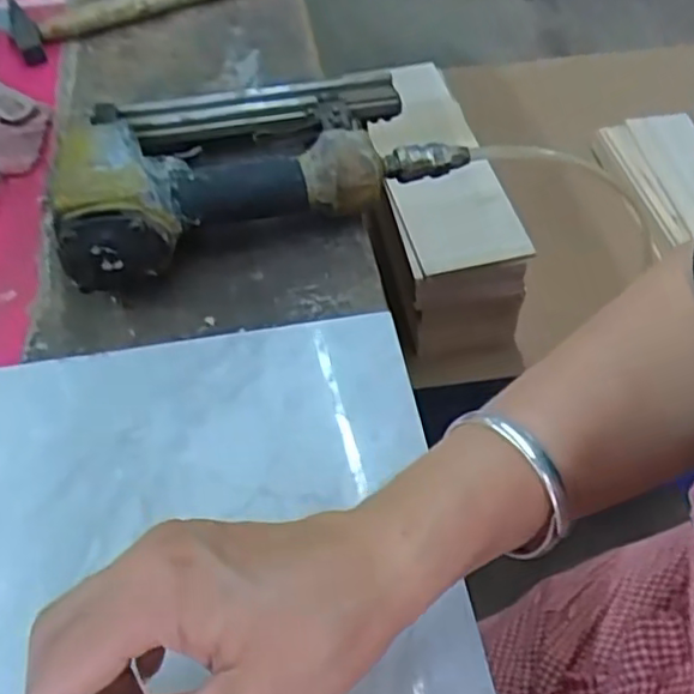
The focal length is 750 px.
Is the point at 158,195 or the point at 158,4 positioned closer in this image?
the point at 158,195

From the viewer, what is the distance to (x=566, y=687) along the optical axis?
379mm

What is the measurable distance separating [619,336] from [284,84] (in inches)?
12.85

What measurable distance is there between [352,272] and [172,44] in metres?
0.290

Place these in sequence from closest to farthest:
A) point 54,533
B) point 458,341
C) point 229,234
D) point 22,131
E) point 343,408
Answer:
point 54,533, point 343,408, point 229,234, point 22,131, point 458,341

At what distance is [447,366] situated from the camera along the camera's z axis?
751 millimetres

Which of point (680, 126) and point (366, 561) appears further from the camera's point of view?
point (680, 126)

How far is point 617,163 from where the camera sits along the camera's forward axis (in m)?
0.923

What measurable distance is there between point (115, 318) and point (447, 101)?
0.429 m

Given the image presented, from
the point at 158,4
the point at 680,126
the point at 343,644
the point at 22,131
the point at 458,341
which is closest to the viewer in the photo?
the point at 343,644

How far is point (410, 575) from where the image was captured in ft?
0.813

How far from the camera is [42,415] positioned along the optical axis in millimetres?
398

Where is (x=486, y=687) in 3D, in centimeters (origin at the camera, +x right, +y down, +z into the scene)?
(6.0, 14.6, 32.2)

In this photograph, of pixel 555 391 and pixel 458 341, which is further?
pixel 458 341

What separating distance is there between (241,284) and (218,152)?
0.348 ft

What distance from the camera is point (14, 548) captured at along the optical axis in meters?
0.361

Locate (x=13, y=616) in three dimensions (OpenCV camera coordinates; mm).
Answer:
(-151, 122, 343)

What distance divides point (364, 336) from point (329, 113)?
17.3 centimetres

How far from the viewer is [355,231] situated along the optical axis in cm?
48.7

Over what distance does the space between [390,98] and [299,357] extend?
0.214 m

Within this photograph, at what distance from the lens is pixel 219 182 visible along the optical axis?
45.7cm

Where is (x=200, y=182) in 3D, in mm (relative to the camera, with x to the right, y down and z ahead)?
(-88, -99, 454)

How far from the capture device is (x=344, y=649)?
0.237m
